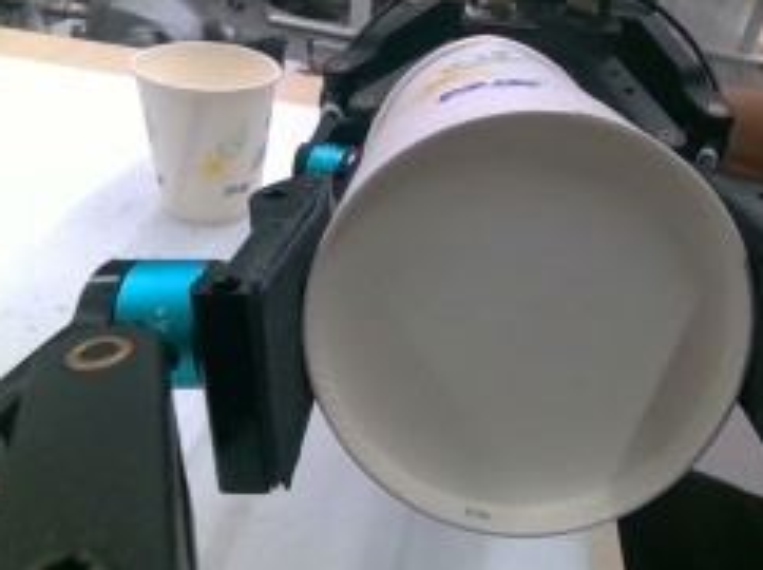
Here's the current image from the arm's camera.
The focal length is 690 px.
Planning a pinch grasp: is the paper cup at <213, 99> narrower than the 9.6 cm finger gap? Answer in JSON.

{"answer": true}

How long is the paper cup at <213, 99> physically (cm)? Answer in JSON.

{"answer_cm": 9.7}

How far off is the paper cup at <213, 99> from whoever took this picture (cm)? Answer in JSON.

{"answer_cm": 32.6}

